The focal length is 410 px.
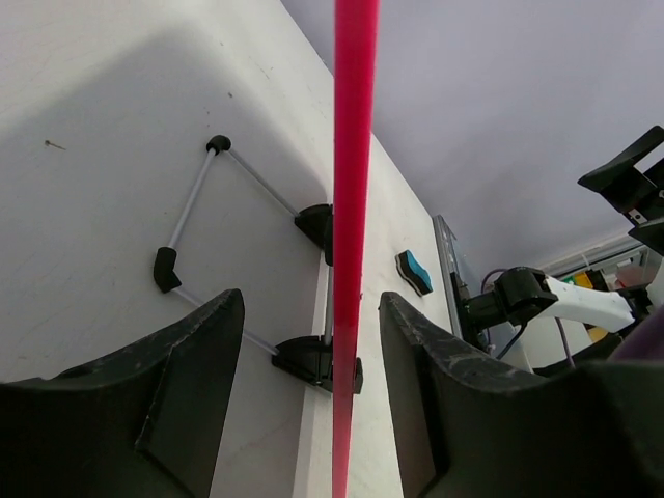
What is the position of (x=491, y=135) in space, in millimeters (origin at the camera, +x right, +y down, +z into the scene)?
(346, -243, 838)

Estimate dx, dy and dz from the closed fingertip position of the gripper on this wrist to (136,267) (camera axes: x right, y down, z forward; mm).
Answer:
(-93, -9, 64)

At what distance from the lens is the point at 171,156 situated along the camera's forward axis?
0.276 metres

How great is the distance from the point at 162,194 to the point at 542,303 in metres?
0.640

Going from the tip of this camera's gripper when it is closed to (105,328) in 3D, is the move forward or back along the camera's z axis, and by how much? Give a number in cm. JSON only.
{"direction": "forward", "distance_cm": 3.4}

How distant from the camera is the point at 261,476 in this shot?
219mm

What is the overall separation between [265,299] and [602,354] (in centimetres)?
162.3

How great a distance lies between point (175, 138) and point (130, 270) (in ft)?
0.390

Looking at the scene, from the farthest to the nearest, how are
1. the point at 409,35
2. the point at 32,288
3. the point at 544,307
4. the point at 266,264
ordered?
the point at 409,35, the point at 544,307, the point at 266,264, the point at 32,288

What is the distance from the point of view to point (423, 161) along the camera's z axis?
88.5cm

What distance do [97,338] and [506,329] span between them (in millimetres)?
1100

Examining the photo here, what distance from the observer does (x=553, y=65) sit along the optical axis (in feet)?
2.445

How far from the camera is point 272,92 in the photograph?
1.530 ft

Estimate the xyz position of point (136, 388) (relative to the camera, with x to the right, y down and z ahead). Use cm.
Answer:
(-3.2, 2.3, 6.8)

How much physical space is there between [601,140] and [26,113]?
3.181ft

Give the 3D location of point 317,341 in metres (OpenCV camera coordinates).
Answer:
(-0.004, 0.065, 0.298)

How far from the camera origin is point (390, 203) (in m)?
0.679

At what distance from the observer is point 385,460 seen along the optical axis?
1.074 feet

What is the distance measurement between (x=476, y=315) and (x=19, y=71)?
71.6 centimetres

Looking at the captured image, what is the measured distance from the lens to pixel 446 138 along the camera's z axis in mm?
849

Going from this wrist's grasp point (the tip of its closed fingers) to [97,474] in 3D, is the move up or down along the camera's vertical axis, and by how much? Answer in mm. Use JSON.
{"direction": "down", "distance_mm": 17}

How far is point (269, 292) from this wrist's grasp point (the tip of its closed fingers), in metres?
0.155

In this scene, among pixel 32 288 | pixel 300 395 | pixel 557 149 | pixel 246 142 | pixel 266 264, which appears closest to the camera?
pixel 32 288

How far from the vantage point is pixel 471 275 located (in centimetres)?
99.7

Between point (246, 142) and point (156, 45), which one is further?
point (246, 142)

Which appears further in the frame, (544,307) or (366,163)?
(544,307)

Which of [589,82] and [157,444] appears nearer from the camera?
[157,444]
